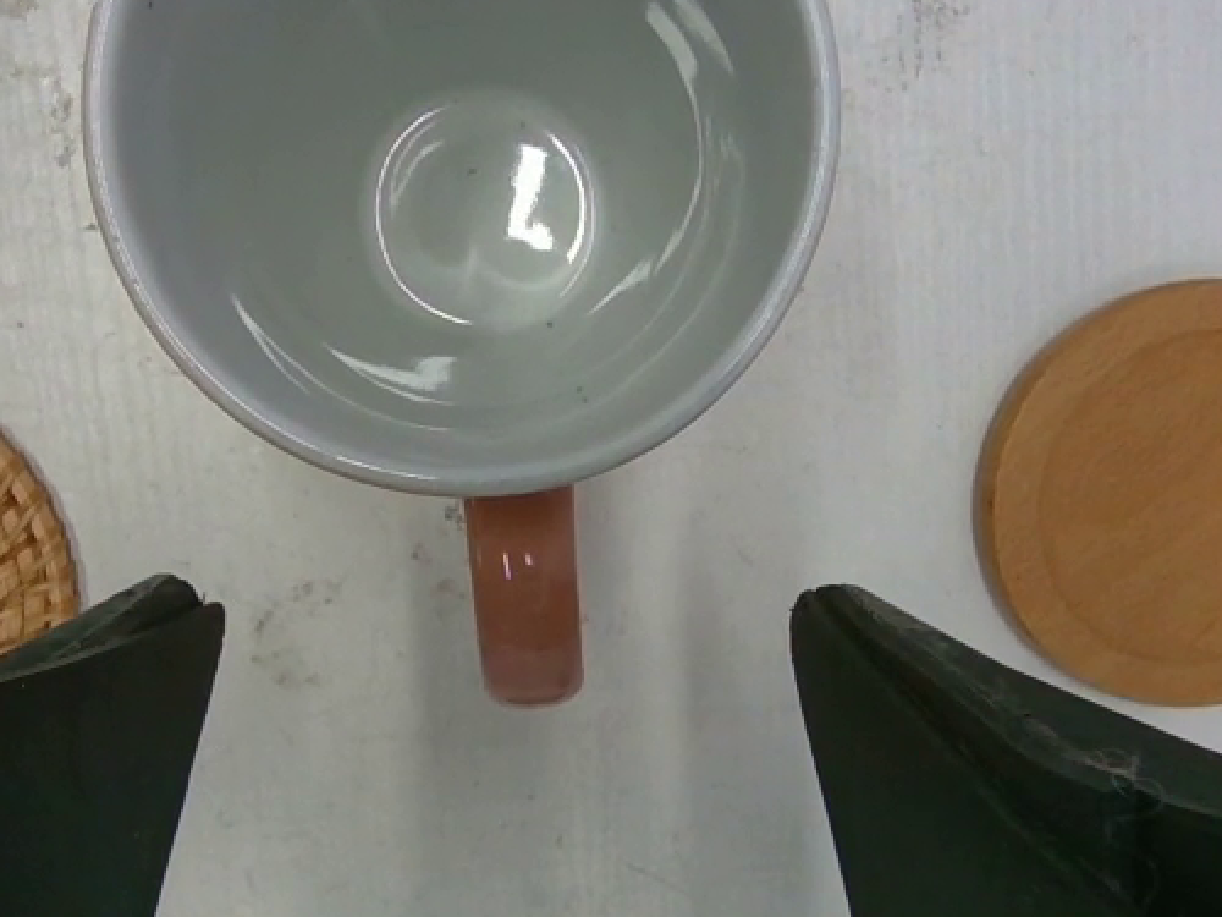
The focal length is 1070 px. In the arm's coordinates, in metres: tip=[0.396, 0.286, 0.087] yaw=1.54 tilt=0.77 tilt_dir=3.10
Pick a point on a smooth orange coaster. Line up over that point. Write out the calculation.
Smooth orange coaster: pixel (1201, 463)
Where the gripper would land: (498, 610)
Gap right in the picture: about 0.146 m
Gap up in the picture: about 0.015 m
Picture right, in the arm's axes = (cos(yaw), sin(yaw)) = (cos(1.54), sin(1.54)) = (0.031, 1.000)
Picture up, in the arm's axes = (-sin(yaw), cos(yaw)) = (-1.000, 0.031)
Move = gap right * picture right + gap up * picture up = 0.146 * (0.031, 1.000) + 0.015 * (-1.000, 0.031) = (-0.010, 0.146) m
New position = tip + move = (0.396, 0.286) + (-0.010, 0.146) = (0.386, 0.432) m
Distance to move = sqrt((-0.010)^2 + 0.146^2) = 0.146 m
Already lined up (within 0.02 m)? 0.146 >= 0.02, so no
